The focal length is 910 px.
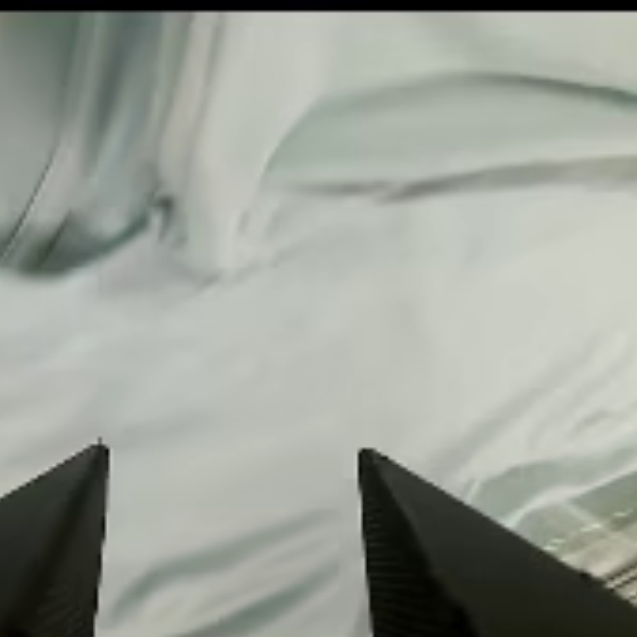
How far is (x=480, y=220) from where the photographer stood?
31.9 cm

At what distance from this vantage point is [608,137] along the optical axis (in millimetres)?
338

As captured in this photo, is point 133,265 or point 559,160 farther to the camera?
point 559,160

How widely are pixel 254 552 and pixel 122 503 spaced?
76 mm

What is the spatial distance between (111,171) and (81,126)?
0.050 feet

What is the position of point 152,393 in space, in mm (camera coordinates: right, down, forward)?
(-50, 23, 268)

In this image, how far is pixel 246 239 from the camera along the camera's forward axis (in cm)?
25.7

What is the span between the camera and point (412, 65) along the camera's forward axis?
0.848 ft

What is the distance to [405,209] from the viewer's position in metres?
0.291

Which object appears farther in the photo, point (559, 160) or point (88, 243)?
point (559, 160)

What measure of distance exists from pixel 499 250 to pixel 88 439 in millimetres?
164

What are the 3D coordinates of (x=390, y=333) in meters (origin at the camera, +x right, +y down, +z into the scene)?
(0.025, 0.005, 0.324)

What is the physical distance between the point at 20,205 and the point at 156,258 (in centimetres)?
4.4

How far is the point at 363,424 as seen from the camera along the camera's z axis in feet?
1.128

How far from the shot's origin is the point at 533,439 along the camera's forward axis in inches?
17.24

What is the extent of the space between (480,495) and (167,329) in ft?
0.751

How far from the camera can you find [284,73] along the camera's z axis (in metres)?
0.232

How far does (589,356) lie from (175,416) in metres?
0.225

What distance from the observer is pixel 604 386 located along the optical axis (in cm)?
45.5

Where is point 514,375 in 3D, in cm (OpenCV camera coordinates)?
(8.3, 2.4, 39.3)
